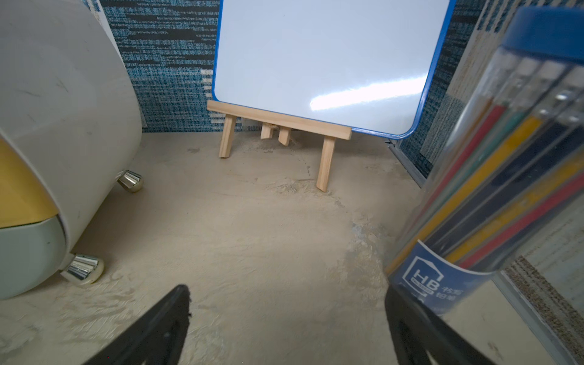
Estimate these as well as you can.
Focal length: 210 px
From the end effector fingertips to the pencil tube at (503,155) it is 12.8 cm.
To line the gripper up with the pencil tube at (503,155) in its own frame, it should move 11.1 cm right and 5.1 cm up.
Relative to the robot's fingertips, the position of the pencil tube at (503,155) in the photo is higher.
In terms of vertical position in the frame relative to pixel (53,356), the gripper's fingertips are further up.
